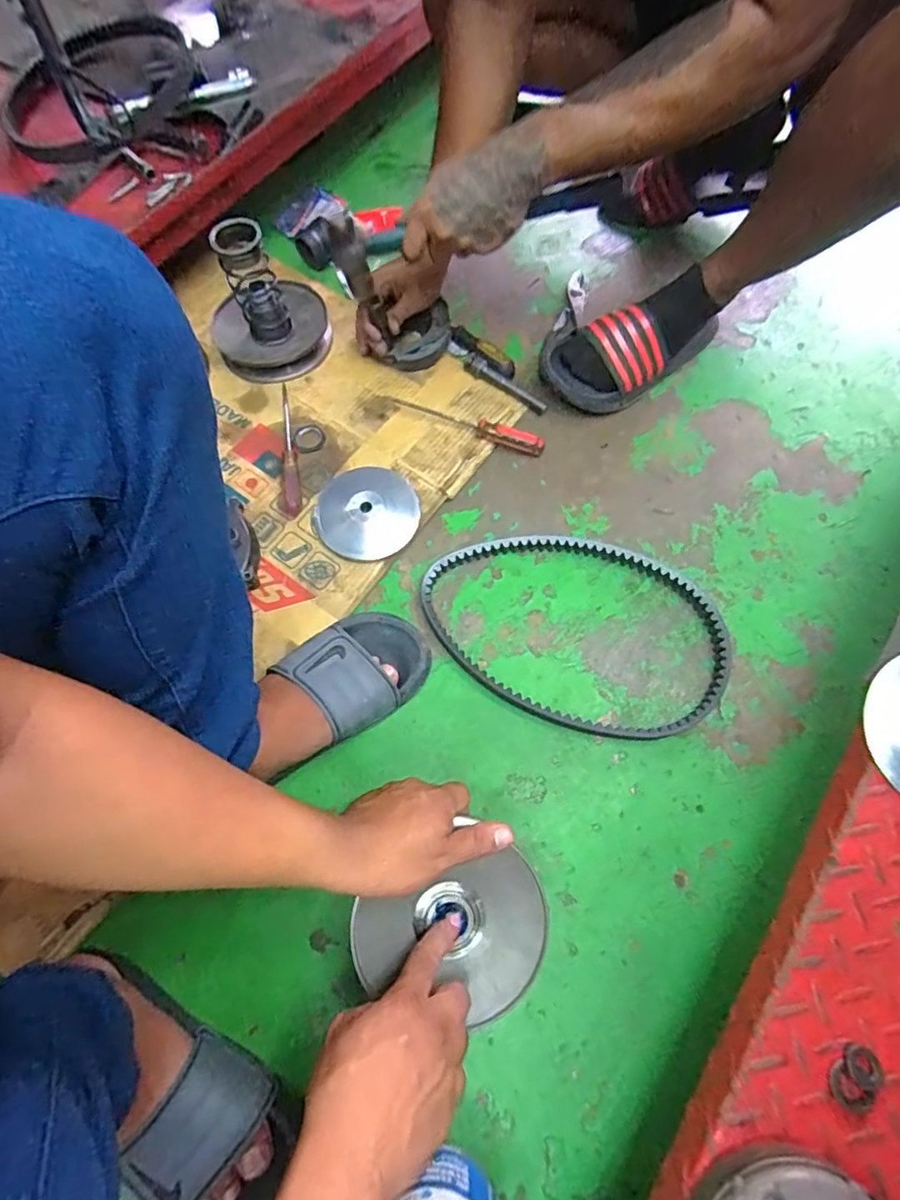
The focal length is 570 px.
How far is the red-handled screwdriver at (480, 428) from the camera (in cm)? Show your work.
Edges: (393, 398), (543, 451)
True span parallel to the image plane ≈ 20.3 cm
Span in pixels = √((543 − 393)² + (451 − 398)²) = 159 px
Depth = focal length × true span / span in pixels = 570 × 20.3 / 159 = 72.8 cm
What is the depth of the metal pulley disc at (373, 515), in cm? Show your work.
Edges: (312, 514), (421, 514)
True span parallel to the image plane ≈ 12.9 cm
Span in pixels = 421 − 312 = 109 px
Depth = focal length × true span / span in pixels = 570 × 12.9 / 109 = 67.5 cm
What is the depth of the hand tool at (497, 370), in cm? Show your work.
Edges: (448, 345), (546, 405)
True span parallel to the image plane ≈ 15.4 cm
Span in pixels = √((546 − 448)² + (405 − 345)²) = 115 px
Depth = focal length × true span / span in pixels = 570 × 15.4 / 115 = 76.3 cm
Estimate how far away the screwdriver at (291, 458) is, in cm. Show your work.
Edges: (285, 383), (293, 518)
True span parallel to the image plane ≈ 16.8 cm
Span in pixels = √((293 − 285)² + (518 − 383)²) = 135 px
Depth = focal length × true span / span in pixels = 570 × 16.8 / 135 = 70.9 cm
